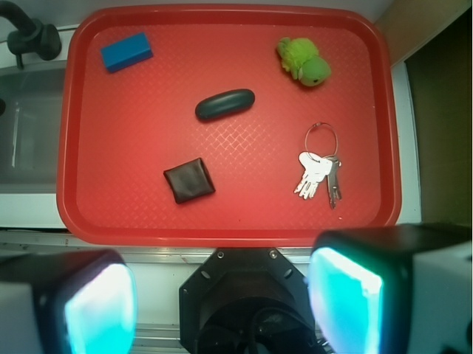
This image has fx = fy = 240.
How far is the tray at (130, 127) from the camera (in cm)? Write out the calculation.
Real size ~ 41.4 cm
Edges: (61, 126), (395, 126)
Apparent size = 395 - 61 = 334 px
Distance = focal length * real size / apparent size = 240 * 41.4 / 334 = 29.7 cm
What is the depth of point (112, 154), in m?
0.300
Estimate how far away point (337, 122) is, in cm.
30.5
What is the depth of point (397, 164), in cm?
28.8
